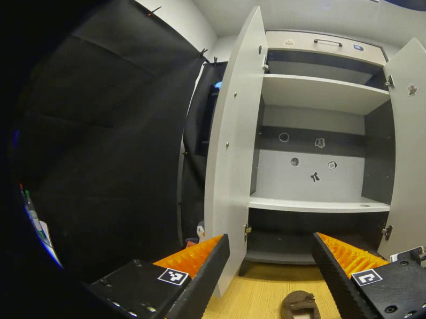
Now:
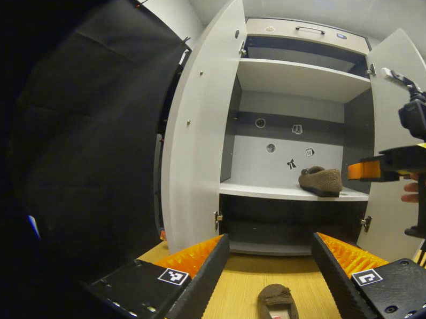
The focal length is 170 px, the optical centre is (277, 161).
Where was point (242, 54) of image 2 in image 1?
[265, 69]
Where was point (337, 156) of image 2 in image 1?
[359, 168]
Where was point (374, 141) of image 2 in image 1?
[395, 152]
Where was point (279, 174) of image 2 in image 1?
[303, 187]
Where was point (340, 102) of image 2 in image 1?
[360, 114]
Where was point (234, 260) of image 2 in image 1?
[258, 268]
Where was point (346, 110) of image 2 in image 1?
[366, 122]
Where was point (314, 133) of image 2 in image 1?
[335, 146]
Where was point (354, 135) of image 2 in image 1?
[375, 147]
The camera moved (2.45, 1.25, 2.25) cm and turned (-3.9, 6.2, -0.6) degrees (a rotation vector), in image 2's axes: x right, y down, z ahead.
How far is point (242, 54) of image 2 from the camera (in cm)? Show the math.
Match in image 1: (265, 69)
Lens distortion: too large to triangulate
Estimated depth ≈ 45.3 cm
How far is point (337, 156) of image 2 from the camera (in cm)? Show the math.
Match in image 1: (359, 168)
Lens distortion: too large to triangulate
Estimated depth ≈ 74.8 cm
